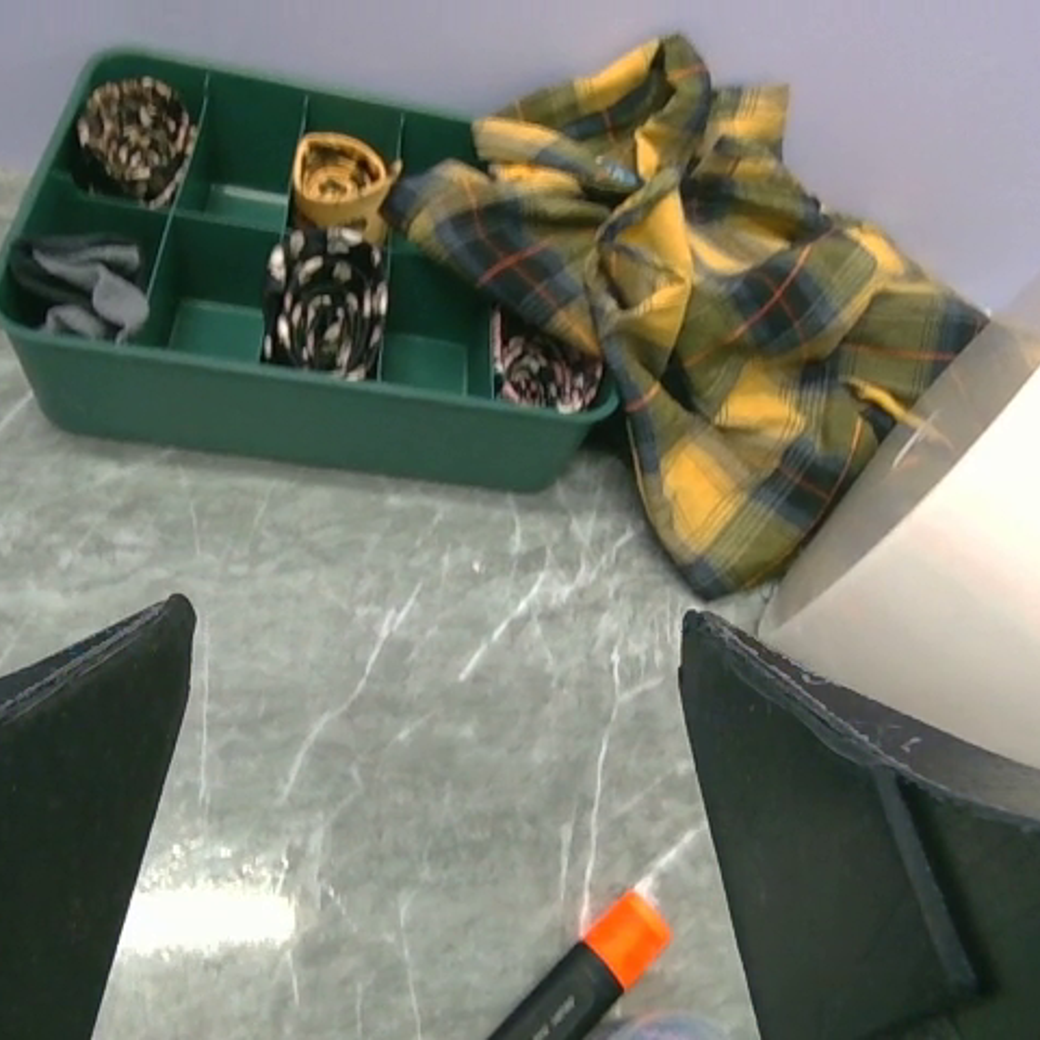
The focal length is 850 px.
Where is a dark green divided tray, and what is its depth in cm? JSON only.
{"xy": [189, 384], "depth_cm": 40.2}
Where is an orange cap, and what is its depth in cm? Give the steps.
Pixel: (631, 932)
Edges: (605, 963), (657, 911)
Apparent size = √((657 − 605)² + (963 − 911)²) = 74 px
Actual size ≈ 3.3 cm
Depth = focal length × actual size ÷ apparent size = 850 × 3.3 ÷ 74 = 37.9 cm
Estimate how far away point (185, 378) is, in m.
0.40
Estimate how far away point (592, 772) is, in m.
0.41
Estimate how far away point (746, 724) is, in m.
0.11
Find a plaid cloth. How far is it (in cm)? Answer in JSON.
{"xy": [635, 222], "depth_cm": 44.1}
